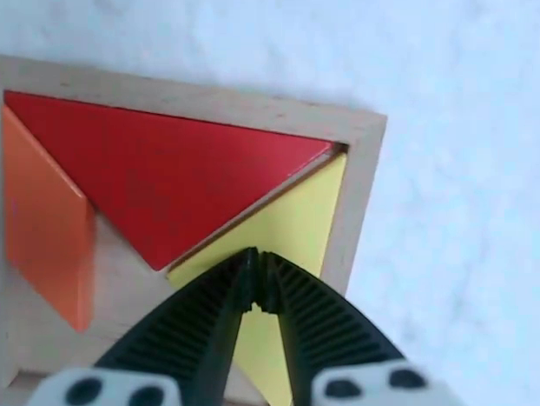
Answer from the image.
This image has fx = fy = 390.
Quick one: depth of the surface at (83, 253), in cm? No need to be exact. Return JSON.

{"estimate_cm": 12}

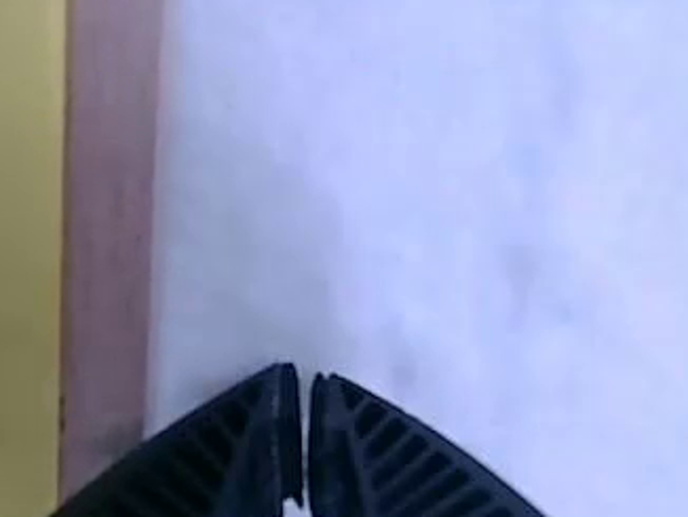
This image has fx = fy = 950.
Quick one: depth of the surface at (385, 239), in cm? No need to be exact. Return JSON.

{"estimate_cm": 11}

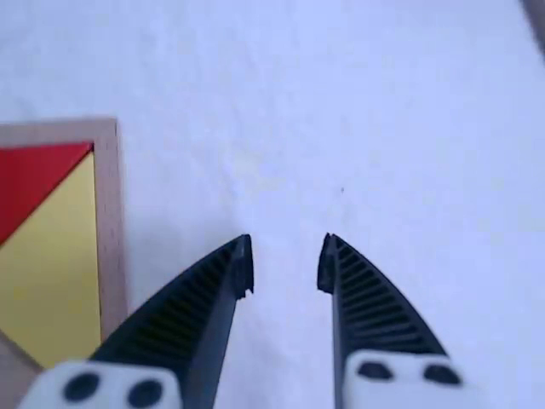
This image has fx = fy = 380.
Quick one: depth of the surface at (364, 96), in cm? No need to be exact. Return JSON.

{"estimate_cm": 19}

